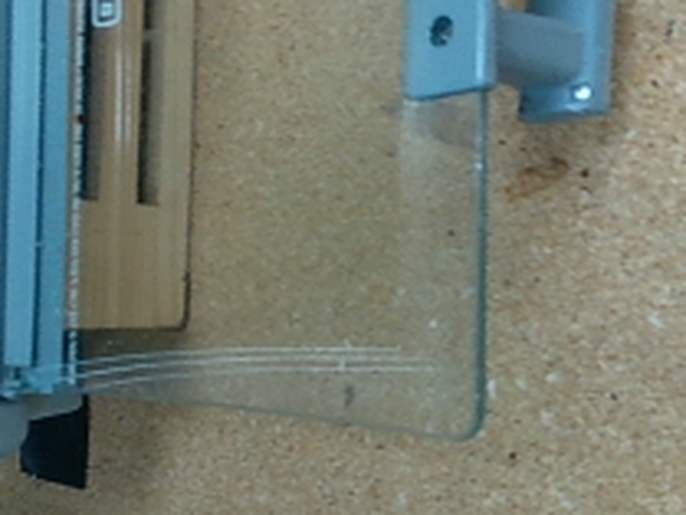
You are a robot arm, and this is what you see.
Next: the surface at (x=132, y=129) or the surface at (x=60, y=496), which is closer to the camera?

The surface at (x=132, y=129) is nearer the lens.

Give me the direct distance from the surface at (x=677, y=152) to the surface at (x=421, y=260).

My estimate is 8.1 centimeters.

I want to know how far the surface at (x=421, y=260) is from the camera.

29.6 centimeters.

